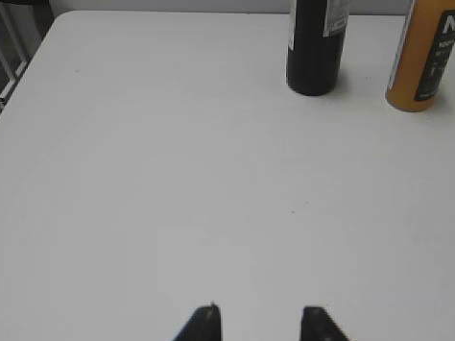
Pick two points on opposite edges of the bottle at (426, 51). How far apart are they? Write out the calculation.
Physical size ≈ 5.0 cm
Opposite edges: (400, 43), (447, 59)
Apparent size = √((447 - 400)² + (59 - 43)²) = 50 px
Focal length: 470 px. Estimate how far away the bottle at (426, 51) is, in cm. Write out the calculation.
Distance = focal length · physical size / apparent size = 470 · 5.0 / 50 = 47.0 cm
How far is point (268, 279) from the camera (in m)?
0.392
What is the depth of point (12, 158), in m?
0.479
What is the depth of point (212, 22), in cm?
65.3
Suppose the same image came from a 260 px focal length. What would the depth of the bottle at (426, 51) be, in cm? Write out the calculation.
Distance = focal length · physical size / apparent size = 260 · 5.0 / 50 = 26.0 cm
